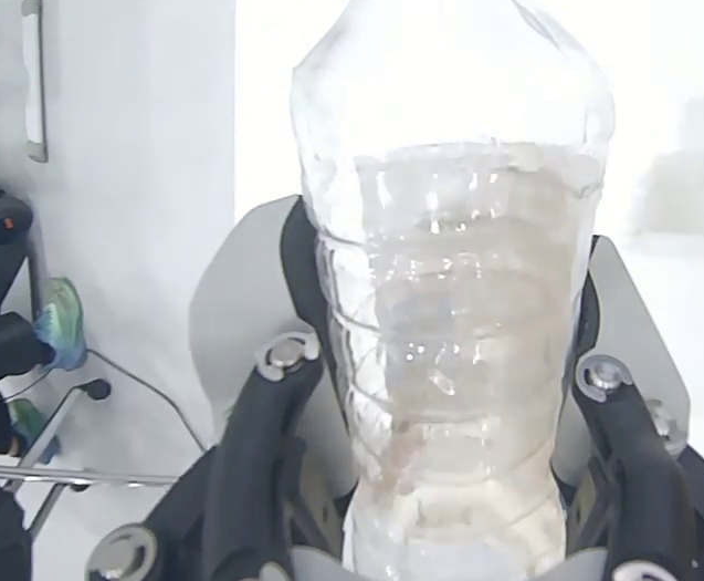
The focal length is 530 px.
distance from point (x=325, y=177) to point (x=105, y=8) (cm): 170.9
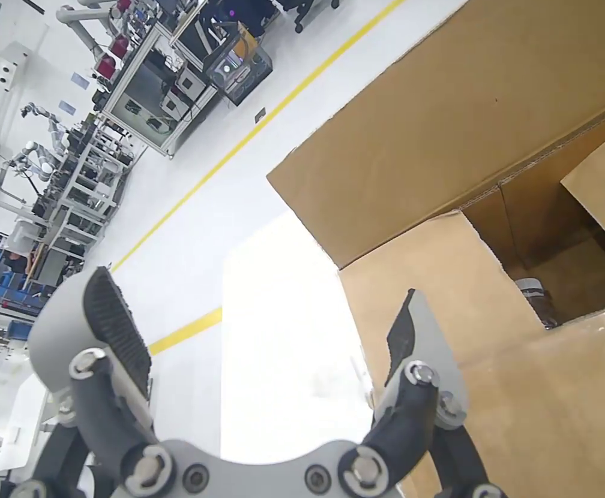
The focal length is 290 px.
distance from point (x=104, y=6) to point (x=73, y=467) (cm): 415.8
